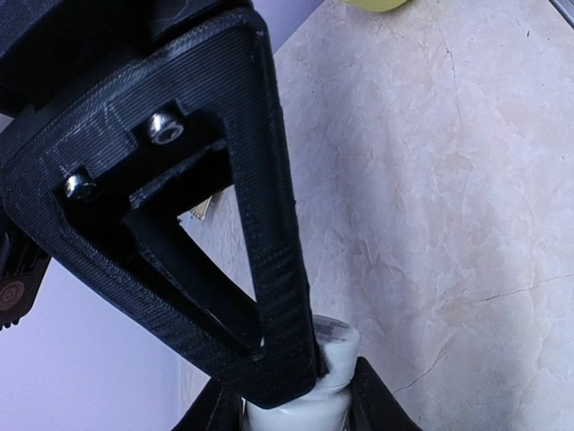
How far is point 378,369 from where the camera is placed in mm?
209

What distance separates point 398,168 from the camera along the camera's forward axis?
23.6 centimetres

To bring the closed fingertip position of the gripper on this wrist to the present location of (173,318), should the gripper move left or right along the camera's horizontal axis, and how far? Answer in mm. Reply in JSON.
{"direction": "left", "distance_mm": 24}

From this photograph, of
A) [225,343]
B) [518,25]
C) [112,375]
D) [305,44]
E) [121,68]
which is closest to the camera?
[121,68]

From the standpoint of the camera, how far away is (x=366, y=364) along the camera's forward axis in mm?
76

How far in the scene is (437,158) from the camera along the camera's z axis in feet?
0.679

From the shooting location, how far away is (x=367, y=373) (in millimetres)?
72

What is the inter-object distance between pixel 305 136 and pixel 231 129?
0.324m

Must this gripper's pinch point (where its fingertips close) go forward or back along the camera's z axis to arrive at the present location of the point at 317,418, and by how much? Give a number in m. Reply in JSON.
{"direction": "back", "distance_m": 0.026}

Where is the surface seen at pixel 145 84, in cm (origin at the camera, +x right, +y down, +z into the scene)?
(-2.0, -1.9, 3.9)

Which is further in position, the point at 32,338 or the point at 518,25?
the point at 32,338

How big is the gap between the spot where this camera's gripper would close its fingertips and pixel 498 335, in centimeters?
13.0

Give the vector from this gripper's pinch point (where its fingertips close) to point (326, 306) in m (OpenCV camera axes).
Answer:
(0.033, 0.029, 0.177)

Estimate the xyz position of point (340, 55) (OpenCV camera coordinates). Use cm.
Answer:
(6.1, -18.6, 33.2)

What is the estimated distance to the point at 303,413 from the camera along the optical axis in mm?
68

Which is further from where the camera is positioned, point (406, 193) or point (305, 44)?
point (305, 44)

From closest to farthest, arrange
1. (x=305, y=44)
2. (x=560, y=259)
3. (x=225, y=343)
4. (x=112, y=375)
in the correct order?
(x=225, y=343) → (x=560, y=259) → (x=305, y=44) → (x=112, y=375)

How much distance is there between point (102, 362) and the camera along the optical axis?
0.512 metres

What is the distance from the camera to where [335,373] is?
0.226 ft

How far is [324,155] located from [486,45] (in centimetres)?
19.0

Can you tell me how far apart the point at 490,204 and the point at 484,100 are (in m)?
0.073

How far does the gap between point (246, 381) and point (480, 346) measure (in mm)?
156

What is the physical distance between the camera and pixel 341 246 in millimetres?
273

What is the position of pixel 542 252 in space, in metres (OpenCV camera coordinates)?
(0.139, 0.020, 0.133)

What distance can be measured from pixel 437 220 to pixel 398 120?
94 mm

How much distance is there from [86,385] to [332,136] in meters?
0.627

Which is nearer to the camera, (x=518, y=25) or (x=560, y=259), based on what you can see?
(x=560, y=259)
